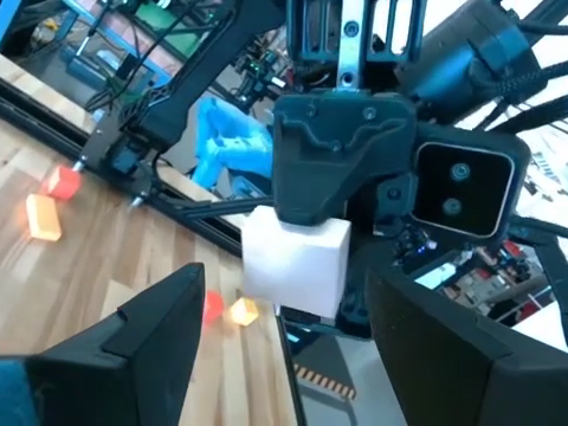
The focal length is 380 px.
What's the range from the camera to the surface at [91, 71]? 87.1 in.
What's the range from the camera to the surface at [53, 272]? 16.7 in.
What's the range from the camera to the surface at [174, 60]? 65.3 in.
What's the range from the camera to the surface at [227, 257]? 29.0 in.
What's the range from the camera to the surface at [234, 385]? 20.1 in.
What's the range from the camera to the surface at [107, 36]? 57.1 in.
